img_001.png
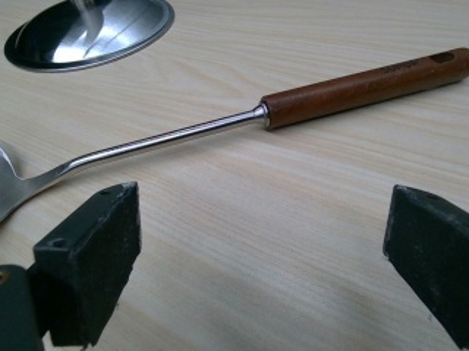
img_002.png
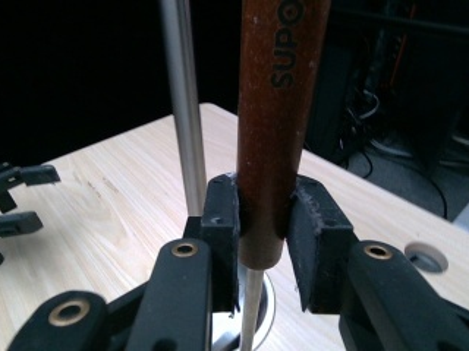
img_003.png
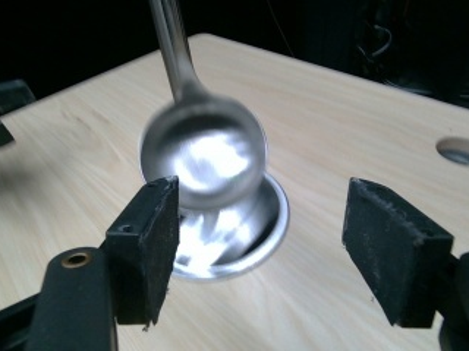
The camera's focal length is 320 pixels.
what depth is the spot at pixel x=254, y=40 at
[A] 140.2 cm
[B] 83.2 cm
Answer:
[A]
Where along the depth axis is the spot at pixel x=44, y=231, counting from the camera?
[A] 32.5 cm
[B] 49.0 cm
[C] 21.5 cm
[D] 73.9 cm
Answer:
[A]
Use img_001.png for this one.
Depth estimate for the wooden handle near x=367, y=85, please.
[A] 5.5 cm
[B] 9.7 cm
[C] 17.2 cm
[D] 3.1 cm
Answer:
[C]
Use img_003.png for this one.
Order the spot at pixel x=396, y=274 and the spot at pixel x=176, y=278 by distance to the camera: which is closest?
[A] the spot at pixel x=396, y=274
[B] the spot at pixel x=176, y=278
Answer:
[A]
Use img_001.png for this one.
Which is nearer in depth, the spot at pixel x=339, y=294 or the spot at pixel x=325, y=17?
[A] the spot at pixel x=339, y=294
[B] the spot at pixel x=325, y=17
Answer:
[A]
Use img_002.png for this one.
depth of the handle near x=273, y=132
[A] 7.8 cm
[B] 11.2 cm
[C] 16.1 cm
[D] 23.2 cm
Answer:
[A]
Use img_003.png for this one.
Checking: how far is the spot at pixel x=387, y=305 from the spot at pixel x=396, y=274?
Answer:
1.0 cm
